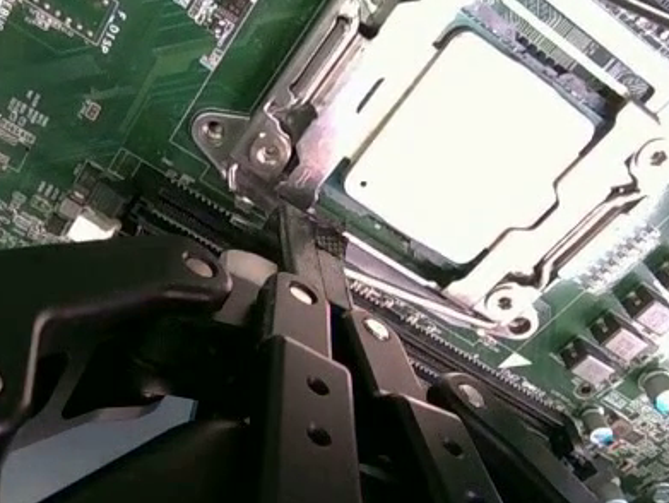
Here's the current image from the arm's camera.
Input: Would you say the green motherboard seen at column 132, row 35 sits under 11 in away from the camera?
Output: Yes.
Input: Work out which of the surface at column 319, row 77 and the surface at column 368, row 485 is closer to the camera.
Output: Should be the surface at column 368, row 485.
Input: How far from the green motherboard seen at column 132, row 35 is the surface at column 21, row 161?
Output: My estimate is 1.6 in.
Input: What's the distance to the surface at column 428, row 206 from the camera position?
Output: It's about 6.1 in away.
